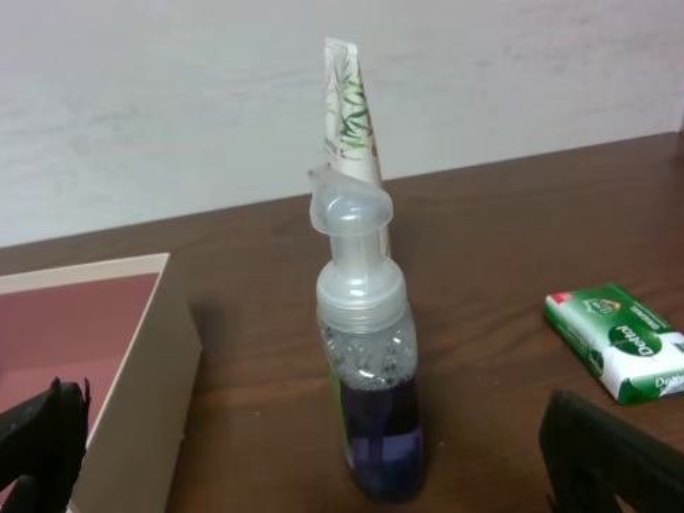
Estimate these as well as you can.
Query: So how far away from us is the point at [153, 250] in this picture?
Result: Somewhere near 52.8 cm.
Query: Depth estimate for the point at [539, 231], please.
Result: Somewhere near 47.8 cm.
Query: depth of the point at [107, 452]
Result: It's 19.8 cm away.
Query: I'm checking: the point at [272, 150] further than 100 cm from the camera? Write 1 for yes and 0 for no.
Result: 0
Query: In this photo, does the point at [294, 107] lie less than 100 cm from the point the shot was taken from? Write 1 for yes and 0 for no.
Result: 1
